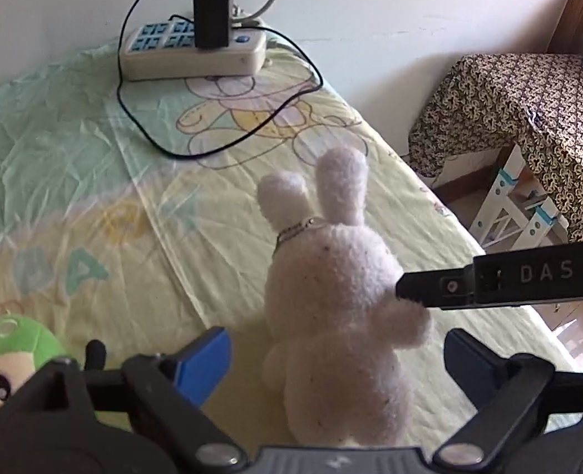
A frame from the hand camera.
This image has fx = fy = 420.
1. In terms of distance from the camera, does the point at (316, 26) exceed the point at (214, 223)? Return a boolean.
true
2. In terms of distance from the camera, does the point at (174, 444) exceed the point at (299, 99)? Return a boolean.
false
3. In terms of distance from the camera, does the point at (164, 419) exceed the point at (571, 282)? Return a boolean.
false
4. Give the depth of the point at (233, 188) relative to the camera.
~13.0in
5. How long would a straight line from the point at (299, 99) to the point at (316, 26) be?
~12.2in
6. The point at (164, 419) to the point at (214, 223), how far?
~9.6in
